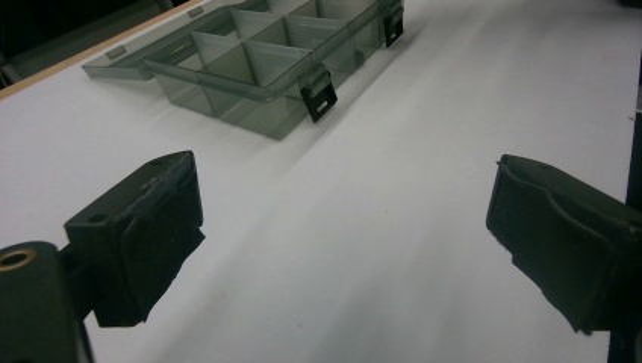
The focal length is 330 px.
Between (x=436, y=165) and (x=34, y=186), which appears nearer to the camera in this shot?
(x=436, y=165)

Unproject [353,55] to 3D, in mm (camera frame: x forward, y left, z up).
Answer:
(258, -26, 100)

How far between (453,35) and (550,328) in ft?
0.842

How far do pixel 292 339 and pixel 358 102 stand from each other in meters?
0.169

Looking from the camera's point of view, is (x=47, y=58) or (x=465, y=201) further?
(x=47, y=58)

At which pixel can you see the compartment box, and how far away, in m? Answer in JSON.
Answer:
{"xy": [264, 71], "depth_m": 0.247}

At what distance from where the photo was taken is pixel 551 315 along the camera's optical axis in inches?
4.88

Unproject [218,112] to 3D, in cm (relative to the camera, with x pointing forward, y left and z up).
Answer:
(24.2, 7.5, 5.1)

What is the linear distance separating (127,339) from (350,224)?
0.365 ft

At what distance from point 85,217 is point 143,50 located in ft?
1.198

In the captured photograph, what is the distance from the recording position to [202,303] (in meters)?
0.147

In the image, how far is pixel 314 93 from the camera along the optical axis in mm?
214

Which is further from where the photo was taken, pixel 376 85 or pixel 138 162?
pixel 376 85

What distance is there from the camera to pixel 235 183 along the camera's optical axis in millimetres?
199

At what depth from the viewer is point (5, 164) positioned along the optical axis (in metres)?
0.251

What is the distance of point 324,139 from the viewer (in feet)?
0.708

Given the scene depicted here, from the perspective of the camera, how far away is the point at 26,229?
0.197 meters

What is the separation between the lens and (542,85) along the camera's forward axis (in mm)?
224
